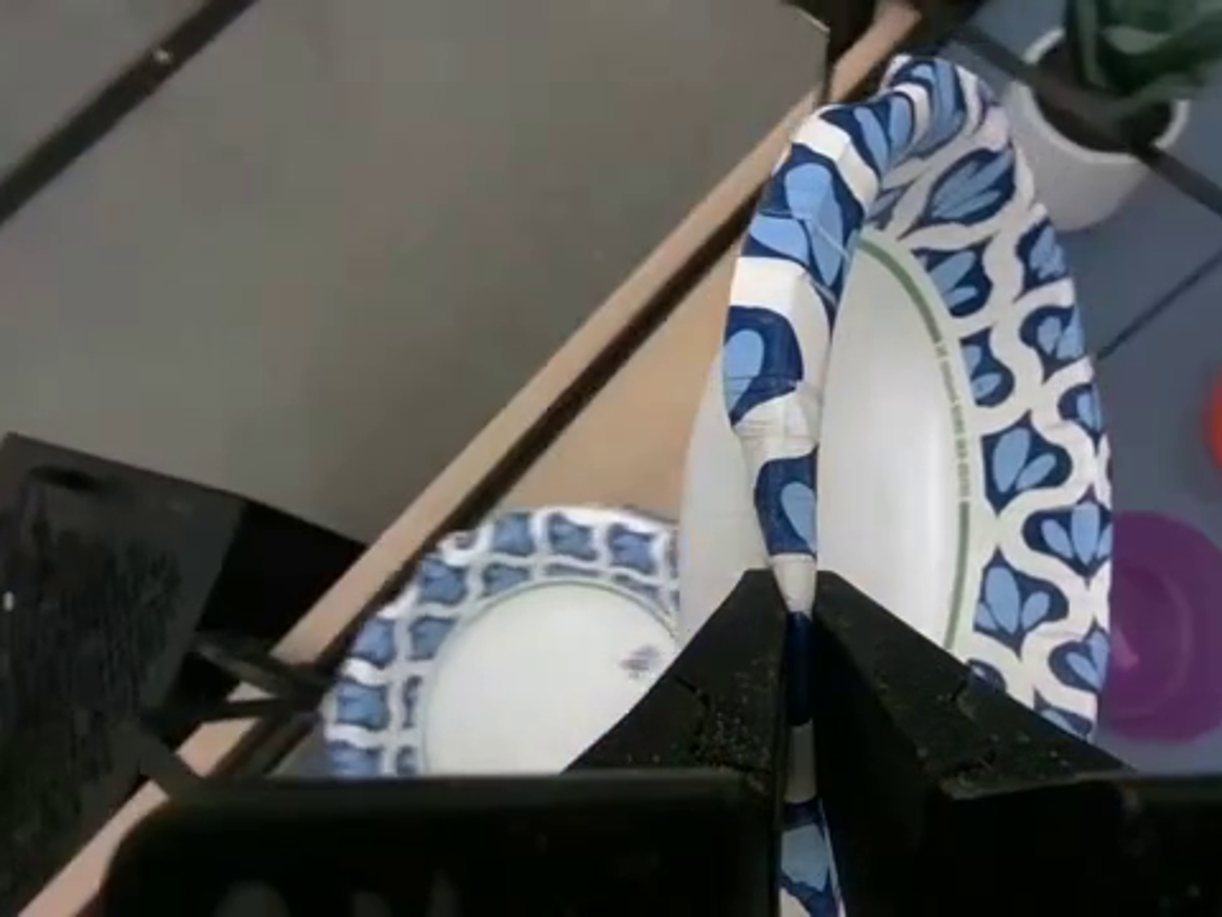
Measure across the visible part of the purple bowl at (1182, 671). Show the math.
Real size ≈ 11.8 cm
Opposite edges: (1174, 739), (1191, 528)
Size in pixels = √((1191 - 1174)² + (739 - 528)²) = 212 px
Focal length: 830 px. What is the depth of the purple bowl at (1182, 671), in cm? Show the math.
Distance from the camera = focal length · real size / size in pixels = 830 · 11.8 / 212 = 46.2 cm
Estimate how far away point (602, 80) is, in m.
1.725
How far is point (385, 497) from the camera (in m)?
1.443
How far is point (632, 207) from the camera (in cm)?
163.4
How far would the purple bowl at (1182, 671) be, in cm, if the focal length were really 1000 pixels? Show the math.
Distance from the camera = focal length · real size / size in pixels = 1000 · 11.8 / 212 = 55.7 cm
